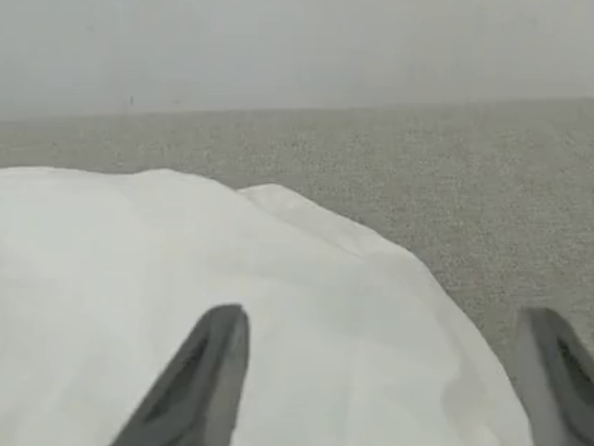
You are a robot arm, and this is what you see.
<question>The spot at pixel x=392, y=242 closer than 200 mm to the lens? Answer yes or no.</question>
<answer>no</answer>
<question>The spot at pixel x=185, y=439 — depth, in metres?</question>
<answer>0.083 m</answer>
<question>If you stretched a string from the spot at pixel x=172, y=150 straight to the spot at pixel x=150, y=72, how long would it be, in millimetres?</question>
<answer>191 mm</answer>
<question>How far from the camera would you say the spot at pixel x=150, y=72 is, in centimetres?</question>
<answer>56.3 cm</answer>
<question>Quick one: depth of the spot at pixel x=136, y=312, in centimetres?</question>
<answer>27.3 cm</answer>
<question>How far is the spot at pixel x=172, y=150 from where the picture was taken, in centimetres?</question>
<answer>39.4 cm</answer>
